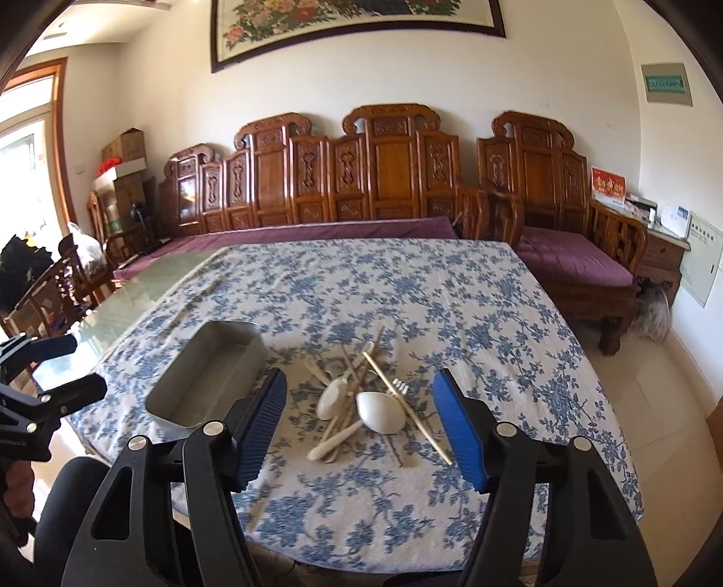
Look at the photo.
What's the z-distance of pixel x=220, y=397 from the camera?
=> That's 297 mm.
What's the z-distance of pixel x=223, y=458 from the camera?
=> That's 65 mm.
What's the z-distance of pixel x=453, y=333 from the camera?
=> That's 448 mm.
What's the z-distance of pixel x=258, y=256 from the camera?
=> That's 806 mm.
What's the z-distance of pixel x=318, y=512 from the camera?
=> That's 223 mm.
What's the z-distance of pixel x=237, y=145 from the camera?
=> That's 1413 mm.
